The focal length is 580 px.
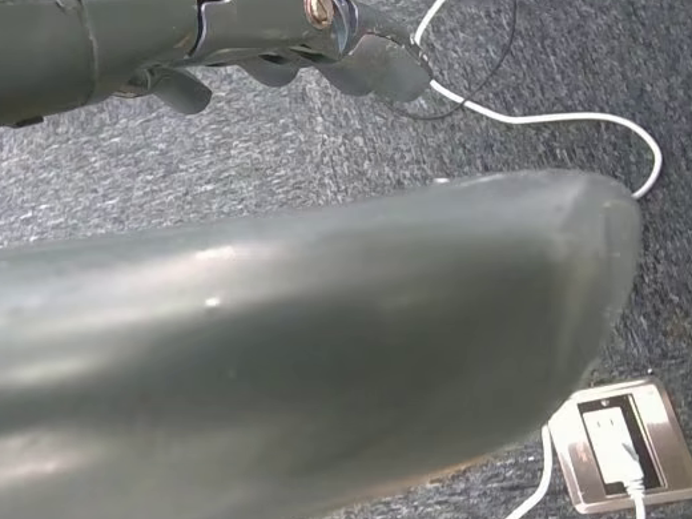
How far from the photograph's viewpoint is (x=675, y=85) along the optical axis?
2.116 ft

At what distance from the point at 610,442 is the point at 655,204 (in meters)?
0.24

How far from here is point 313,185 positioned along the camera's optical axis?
69.8 centimetres

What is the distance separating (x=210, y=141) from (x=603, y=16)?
19.05 inches

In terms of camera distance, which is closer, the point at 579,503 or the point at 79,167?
the point at 579,503

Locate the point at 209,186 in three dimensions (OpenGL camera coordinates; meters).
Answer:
(-0.174, 0.092, -0.724)

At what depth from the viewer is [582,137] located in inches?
25.57

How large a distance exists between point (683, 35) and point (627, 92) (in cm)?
8.9

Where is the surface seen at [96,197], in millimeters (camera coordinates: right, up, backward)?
(-336, 83, -751)

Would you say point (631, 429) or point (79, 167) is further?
point (79, 167)

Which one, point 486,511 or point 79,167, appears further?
point 79,167

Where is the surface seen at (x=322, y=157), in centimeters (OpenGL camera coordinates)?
(-3.0, 12.3, -70.8)

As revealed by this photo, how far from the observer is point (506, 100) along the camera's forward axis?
26.74 inches

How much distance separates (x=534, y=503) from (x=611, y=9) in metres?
0.54

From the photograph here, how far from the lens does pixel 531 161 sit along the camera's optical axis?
2.144ft

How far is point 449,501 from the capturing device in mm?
551

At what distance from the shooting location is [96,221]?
739 millimetres

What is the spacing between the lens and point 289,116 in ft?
2.42

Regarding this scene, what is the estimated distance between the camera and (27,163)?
2.596 feet

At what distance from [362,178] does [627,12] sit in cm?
34.6

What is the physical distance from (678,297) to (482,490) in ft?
0.85
